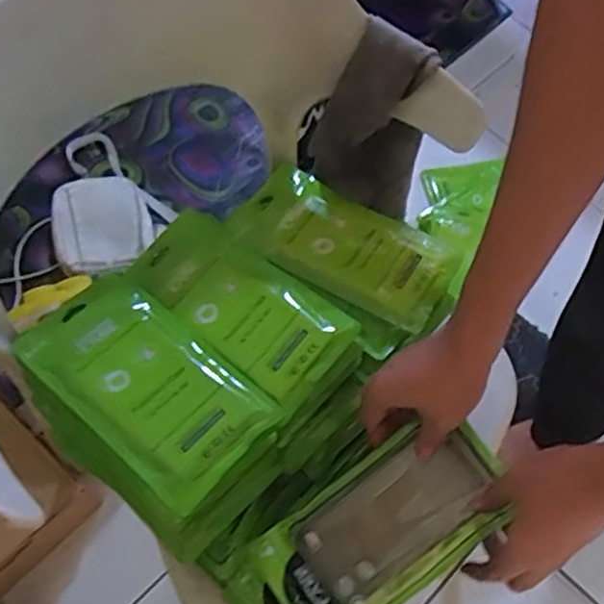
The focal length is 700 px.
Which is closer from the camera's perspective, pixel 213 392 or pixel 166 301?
pixel 213 392

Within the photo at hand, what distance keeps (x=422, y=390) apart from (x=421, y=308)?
0.483 ft

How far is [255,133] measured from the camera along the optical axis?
1427mm

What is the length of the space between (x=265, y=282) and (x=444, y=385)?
21.5cm

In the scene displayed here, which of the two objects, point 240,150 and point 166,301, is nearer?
point 166,301

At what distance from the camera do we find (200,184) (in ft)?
4.461

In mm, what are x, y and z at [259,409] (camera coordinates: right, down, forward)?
(-34, 86, 565)

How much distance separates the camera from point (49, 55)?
591 millimetres

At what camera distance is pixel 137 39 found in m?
0.628

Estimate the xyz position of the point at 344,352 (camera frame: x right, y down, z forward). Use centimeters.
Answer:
(3.7, 4.3, 60.0)

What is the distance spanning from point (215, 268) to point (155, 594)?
0.599 m

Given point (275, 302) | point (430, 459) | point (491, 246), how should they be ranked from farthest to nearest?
point (275, 302)
point (430, 459)
point (491, 246)

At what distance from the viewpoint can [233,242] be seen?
671 mm

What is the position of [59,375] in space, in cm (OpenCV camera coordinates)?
(-19.9, 6.1, 59.2)

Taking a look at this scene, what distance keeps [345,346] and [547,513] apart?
0.712ft

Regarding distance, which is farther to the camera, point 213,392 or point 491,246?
point 213,392

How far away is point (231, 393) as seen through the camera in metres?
0.573

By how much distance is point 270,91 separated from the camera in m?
0.668

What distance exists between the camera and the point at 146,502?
1.846 ft

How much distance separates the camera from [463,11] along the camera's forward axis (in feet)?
5.151

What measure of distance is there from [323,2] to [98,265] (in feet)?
2.341

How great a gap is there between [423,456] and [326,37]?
0.380 meters

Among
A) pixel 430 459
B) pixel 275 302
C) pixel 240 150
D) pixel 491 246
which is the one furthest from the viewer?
pixel 240 150
